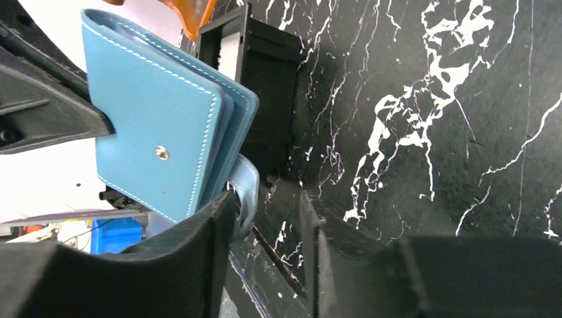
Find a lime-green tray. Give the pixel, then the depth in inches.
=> lime-green tray not found
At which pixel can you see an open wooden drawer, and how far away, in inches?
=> not in the image
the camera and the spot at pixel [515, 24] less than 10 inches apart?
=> yes
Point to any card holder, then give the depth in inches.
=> [159, 119], 5.3 inches
